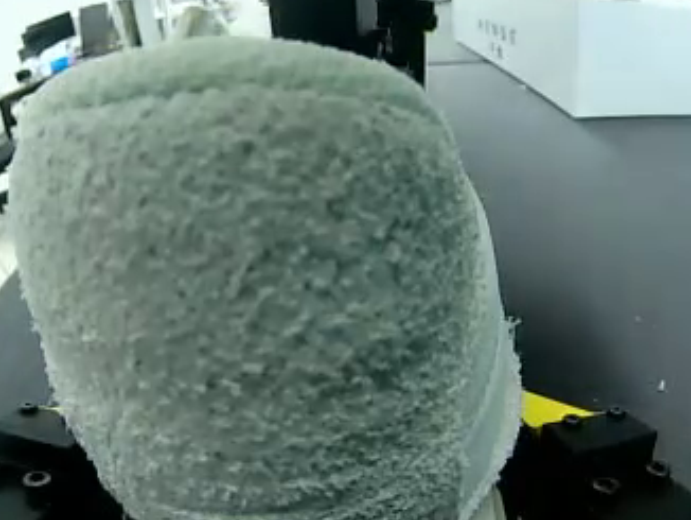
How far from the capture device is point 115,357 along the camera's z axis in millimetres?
45

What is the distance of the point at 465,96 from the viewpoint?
0.378 meters

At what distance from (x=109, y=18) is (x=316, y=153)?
7.810 feet

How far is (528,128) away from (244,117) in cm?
31.2

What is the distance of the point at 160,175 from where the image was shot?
40 millimetres

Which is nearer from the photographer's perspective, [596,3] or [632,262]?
[632,262]

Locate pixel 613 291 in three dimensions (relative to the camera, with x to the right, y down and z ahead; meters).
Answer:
(0.109, 0.014, 0.160)

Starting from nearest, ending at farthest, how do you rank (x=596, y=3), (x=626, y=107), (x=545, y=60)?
(x=596, y=3) < (x=626, y=107) < (x=545, y=60)

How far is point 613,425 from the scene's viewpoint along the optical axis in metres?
0.071

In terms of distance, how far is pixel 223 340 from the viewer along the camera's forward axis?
4.5 cm

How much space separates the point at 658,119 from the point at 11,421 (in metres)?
0.427

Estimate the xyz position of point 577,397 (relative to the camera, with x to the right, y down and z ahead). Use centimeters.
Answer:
(7.5, 4.5, 12.6)

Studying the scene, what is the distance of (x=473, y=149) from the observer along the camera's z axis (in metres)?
0.281

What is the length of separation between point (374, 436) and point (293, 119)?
0.122 ft

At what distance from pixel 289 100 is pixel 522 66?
1.394 ft

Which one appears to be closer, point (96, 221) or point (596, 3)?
point (96, 221)

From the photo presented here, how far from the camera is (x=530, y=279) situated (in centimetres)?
17.4

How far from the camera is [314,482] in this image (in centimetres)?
5.1

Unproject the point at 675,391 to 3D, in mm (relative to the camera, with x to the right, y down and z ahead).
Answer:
(111, 46, 117)

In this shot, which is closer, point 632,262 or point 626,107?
point 632,262

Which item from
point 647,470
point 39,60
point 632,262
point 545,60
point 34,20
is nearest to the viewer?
point 647,470

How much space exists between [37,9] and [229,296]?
5068 mm

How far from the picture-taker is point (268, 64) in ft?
0.133
